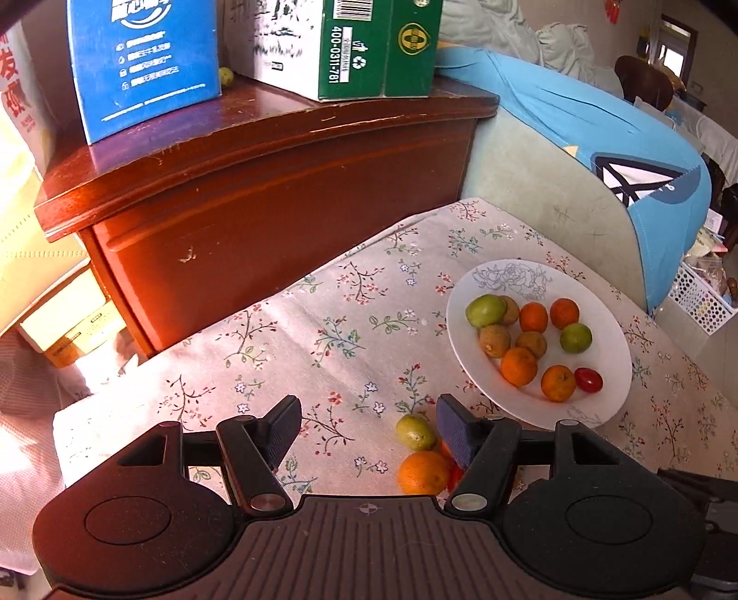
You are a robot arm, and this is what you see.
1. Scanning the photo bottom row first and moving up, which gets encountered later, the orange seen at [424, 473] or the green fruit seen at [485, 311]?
The green fruit.
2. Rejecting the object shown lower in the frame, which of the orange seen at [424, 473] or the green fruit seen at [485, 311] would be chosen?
The green fruit.
